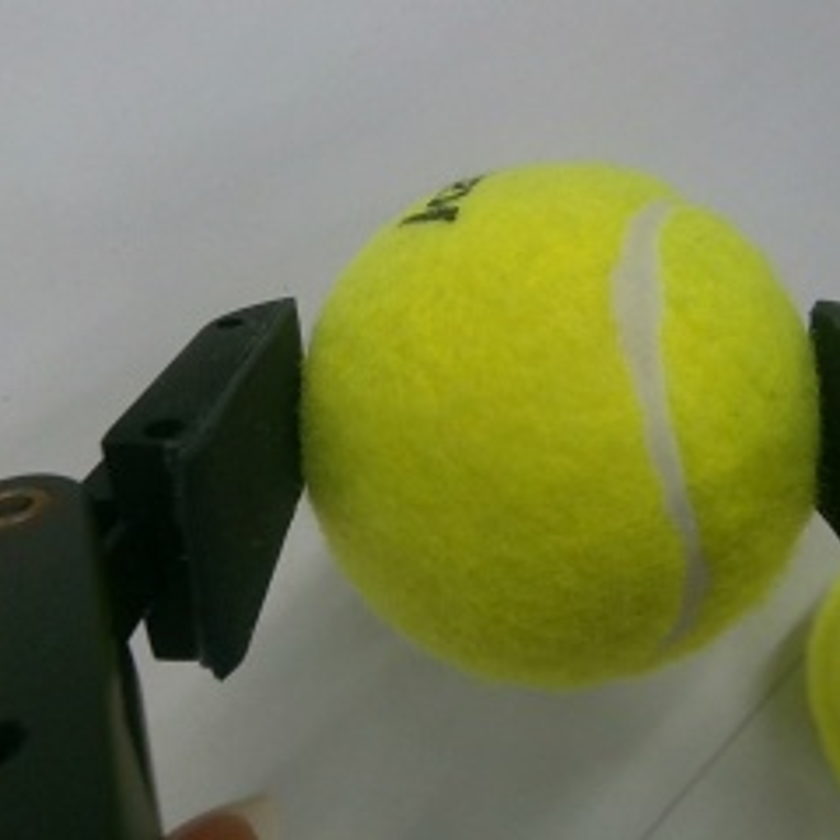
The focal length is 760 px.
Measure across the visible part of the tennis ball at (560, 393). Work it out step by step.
Physical span ≈ 5.4 cm
Opposite edges: (560, 166), (560, 684)
Apparent span = 684 - 166 = 518 px
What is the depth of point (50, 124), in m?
0.17
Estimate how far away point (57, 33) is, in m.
0.18
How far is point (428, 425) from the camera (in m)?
0.07
